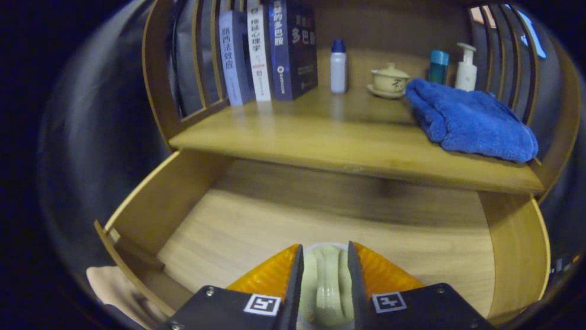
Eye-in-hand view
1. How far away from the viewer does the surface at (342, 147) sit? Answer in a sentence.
That's 0.186 meters.
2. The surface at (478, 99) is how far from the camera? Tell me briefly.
Approximately 0.181 meters.
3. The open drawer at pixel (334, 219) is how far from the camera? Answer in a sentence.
It's roughly 0.252 meters from the lens.
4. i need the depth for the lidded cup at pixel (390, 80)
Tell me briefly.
Roughly 0.294 meters from the viewpoint.
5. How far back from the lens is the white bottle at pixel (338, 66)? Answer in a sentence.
The depth is 0.326 meters.
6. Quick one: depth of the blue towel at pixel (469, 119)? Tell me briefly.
Maybe 0.130 meters.
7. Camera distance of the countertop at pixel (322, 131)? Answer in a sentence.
The camera is 0.222 meters from the countertop at pixel (322, 131).
